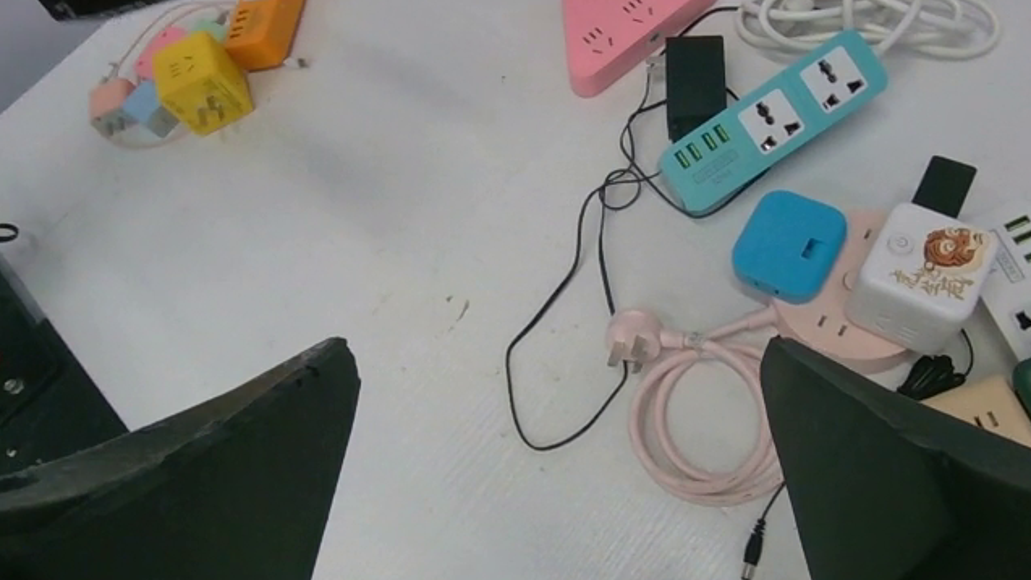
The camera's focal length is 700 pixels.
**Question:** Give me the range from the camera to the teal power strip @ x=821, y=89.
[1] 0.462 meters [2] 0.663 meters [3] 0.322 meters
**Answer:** [1]

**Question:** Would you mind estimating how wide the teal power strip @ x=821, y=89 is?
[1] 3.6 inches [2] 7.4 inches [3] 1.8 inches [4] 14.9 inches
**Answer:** [3]

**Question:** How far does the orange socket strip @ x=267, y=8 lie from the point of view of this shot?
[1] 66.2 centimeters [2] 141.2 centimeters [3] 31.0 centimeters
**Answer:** [1]

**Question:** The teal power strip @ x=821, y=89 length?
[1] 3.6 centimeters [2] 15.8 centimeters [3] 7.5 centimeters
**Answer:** [2]

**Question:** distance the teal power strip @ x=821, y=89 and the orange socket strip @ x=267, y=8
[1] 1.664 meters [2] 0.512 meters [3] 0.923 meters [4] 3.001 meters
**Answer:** [2]

